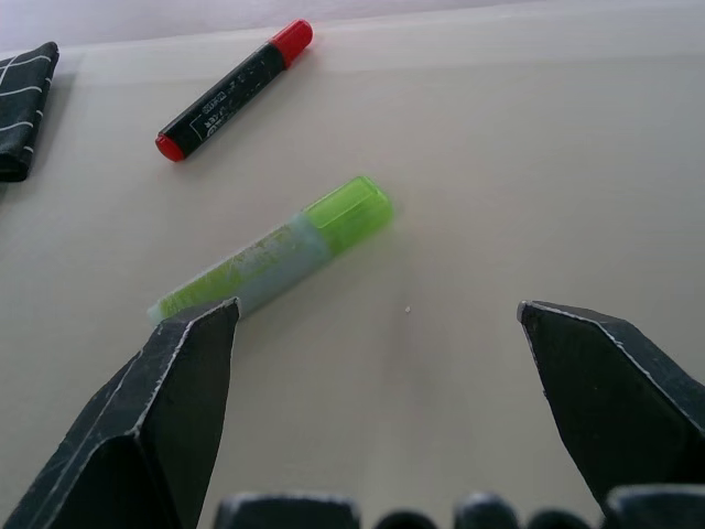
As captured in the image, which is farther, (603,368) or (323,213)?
(323,213)

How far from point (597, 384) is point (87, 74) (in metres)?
0.39

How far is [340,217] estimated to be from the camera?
0.609 ft

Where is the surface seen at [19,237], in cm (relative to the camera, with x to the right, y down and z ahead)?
(-18.6, -1.5, 24.4)

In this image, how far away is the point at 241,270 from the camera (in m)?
0.18

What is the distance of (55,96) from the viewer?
320 mm

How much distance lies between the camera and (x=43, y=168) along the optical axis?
275mm

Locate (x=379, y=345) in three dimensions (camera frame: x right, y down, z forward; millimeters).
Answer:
(12, 31, 164)

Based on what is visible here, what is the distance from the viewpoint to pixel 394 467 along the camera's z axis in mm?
135

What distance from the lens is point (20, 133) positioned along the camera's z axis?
27.3 centimetres

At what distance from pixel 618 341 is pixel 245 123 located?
228 mm

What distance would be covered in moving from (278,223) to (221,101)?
89mm

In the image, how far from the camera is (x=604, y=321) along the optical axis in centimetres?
7.4

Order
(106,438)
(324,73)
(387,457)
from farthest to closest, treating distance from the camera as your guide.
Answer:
(324,73)
(387,457)
(106,438)

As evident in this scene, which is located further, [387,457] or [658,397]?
[387,457]

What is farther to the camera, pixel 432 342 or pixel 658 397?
pixel 432 342

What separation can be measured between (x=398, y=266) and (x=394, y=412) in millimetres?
62

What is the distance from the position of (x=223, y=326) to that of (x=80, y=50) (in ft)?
1.22

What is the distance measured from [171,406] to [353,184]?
0.469 ft

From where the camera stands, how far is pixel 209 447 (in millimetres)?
74

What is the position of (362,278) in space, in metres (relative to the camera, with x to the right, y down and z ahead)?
(0.007, 0.006, 0.184)

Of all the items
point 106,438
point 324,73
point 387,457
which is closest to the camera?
point 106,438

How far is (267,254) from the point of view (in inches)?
7.28
